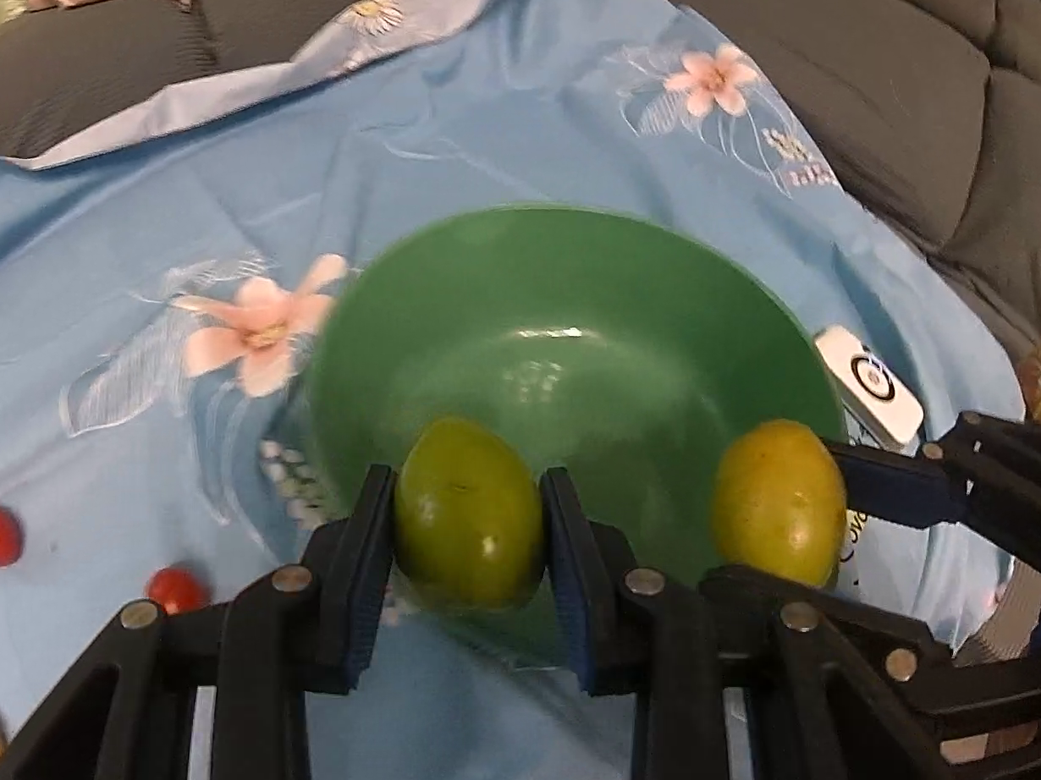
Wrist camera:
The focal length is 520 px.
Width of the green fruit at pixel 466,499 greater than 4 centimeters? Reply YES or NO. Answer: NO
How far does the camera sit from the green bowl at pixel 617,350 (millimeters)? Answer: About 272 millimeters from the camera.
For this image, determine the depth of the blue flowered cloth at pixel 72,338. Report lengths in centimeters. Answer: The depth is 26.0 centimeters.
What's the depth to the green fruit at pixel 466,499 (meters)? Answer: Roughly 0.097 meters.
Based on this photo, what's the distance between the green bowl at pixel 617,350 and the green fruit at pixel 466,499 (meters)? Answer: Best guess: 0.194 meters.
